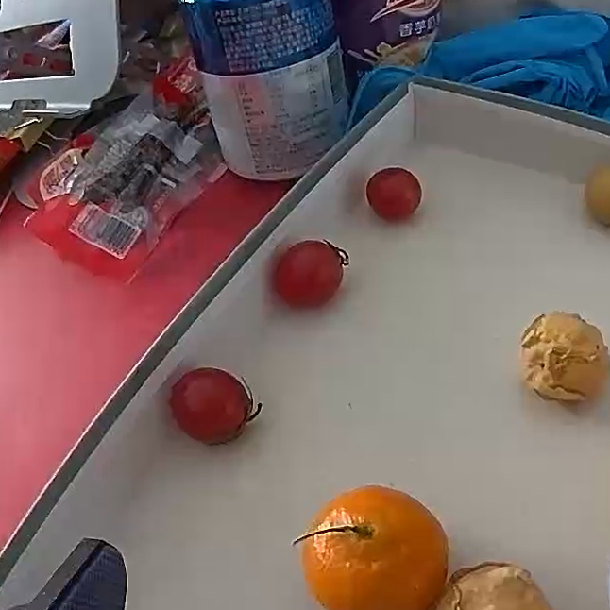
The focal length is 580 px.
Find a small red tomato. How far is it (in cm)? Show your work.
Pixel: (211, 401)
Edge pixels: (182, 376), (239, 432)
Span in the image = √((239 − 182)² + (432 − 376)²) = 80 px
Physical span ≈ 2.4 cm
Distance from the camera = focal length × physical span / span in the image = 580 × 2.4 / 80 = 17.4 cm
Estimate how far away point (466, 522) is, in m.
0.159
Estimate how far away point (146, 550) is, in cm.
16.1
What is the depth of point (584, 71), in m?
0.229
